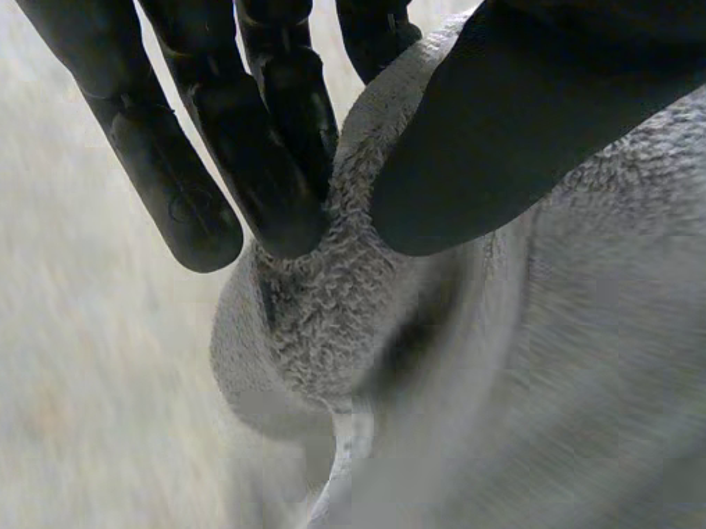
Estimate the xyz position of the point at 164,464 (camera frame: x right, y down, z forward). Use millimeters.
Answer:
(-178, 190, 515)

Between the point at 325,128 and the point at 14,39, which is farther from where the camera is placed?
the point at 14,39

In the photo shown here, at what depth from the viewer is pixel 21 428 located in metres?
0.492

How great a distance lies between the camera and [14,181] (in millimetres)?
557

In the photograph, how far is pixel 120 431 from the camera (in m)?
0.514

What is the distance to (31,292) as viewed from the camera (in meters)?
0.529

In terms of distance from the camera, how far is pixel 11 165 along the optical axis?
561 mm

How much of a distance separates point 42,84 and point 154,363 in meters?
0.335

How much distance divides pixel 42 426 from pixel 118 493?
3.67 inches

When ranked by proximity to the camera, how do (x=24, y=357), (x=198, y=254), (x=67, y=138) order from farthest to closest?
(x=67, y=138) → (x=24, y=357) → (x=198, y=254)

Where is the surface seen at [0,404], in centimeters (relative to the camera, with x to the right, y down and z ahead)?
(-32.1, 12.8, 49.3)

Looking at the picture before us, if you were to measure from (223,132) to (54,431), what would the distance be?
1.593 ft

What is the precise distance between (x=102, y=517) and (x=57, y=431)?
8.8 cm

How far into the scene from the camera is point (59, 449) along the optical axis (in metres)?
0.495

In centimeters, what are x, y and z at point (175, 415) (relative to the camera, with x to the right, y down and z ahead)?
(-17.3, 14.8, 53.1)

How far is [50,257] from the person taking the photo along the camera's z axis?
544 mm

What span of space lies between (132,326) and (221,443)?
14.6 centimetres

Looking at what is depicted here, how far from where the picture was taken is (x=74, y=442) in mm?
500

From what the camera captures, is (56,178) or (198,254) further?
(56,178)

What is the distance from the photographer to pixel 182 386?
1.774 feet

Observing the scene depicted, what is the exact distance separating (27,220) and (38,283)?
0.069m

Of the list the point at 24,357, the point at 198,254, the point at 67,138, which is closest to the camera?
the point at 198,254
